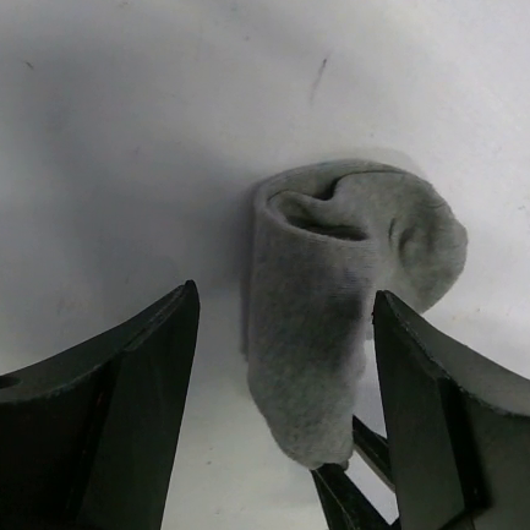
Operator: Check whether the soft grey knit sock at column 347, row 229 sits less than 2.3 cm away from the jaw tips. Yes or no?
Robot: No.
